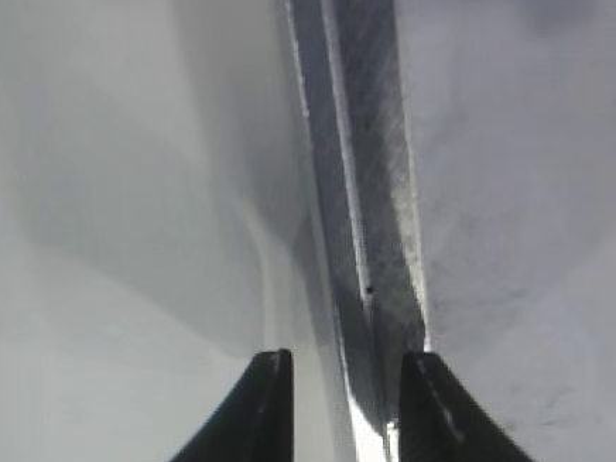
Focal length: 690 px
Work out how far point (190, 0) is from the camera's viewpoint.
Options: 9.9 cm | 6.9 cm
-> 9.9 cm
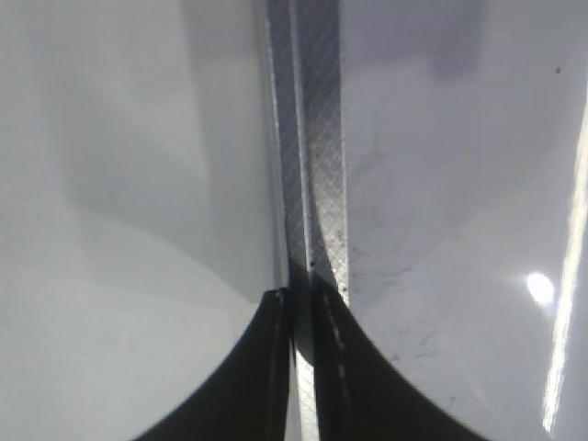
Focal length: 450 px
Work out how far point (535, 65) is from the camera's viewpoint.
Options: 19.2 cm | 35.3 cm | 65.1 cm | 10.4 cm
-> 10.4 cm
